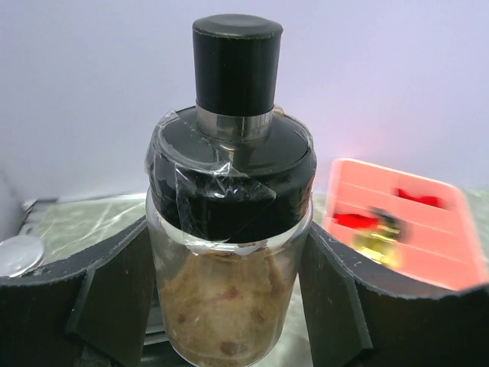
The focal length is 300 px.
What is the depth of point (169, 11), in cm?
40.9
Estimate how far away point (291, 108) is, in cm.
53.0
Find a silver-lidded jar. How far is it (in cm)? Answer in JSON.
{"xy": [231, 160], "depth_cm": 8.8}
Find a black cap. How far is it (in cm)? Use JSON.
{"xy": [237, 47], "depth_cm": 7.7}
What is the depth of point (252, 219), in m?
0.09
